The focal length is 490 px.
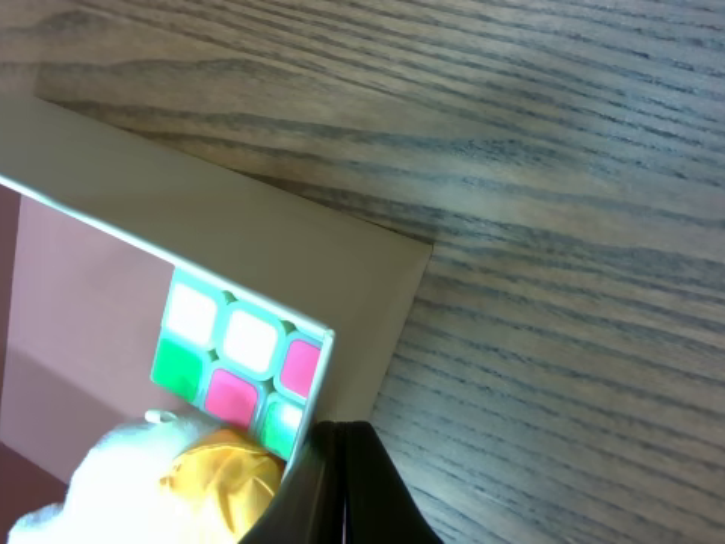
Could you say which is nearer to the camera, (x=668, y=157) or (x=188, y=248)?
(x=188, y=248)

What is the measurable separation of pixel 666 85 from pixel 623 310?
0.065 meters

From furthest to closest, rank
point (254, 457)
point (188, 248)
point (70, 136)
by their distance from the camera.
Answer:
1. point (70, 136)
2. point (254, 457)
3. point (188, 248)

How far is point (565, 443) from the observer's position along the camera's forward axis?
166 millimetres

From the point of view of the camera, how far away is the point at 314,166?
174 mm

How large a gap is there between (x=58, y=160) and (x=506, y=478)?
6.89 inches

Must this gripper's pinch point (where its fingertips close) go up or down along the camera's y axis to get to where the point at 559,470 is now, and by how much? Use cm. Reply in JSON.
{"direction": "down", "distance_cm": 3.3}

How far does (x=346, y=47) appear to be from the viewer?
0.533 ft

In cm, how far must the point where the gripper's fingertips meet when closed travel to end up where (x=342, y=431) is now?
1.0

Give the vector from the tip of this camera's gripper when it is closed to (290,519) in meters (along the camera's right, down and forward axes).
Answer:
(-0.003, -0.005, -0.036)

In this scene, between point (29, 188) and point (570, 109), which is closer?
point (29, 188)

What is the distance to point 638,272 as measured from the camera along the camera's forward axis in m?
0.149

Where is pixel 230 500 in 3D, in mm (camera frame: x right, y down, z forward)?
(-35, 60, 126)

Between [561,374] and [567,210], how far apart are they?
5.3 cm

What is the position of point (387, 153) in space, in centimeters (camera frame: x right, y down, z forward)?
(0.8, -4.0, 16.5)

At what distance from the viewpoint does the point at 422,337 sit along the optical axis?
17.4 cm

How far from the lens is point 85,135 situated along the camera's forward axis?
0.553ft

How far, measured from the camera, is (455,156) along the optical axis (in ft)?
0.521

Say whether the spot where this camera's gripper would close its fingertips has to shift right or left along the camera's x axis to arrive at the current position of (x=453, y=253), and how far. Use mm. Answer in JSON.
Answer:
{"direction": "right", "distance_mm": 35}

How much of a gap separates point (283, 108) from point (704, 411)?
6.55 inches

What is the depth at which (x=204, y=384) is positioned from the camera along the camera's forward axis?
137 millimetres

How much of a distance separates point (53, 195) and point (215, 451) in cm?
7.5

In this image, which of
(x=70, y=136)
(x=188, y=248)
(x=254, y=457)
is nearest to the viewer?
(x=188, y=248)

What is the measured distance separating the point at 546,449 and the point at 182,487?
0.385 ft

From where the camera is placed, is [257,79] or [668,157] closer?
[668,157]

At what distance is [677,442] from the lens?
0.155 metres

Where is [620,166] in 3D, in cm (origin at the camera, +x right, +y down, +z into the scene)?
(7.4, -3.0, 14.5)
